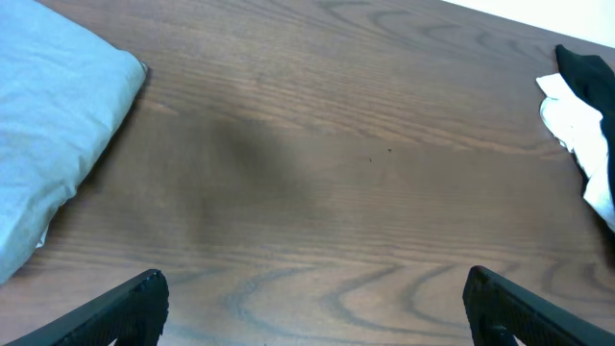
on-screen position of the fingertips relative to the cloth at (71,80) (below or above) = Below.
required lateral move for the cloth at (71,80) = Left.
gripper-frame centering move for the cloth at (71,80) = Left 0.230 m, up 0.022 m.
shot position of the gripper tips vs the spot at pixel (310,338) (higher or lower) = Higher.
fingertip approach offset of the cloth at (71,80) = 0.236 m.
